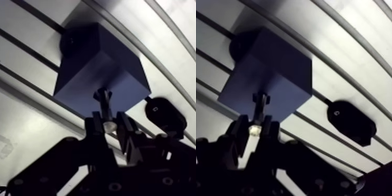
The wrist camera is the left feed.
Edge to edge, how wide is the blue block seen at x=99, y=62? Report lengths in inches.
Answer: around 4.3 in
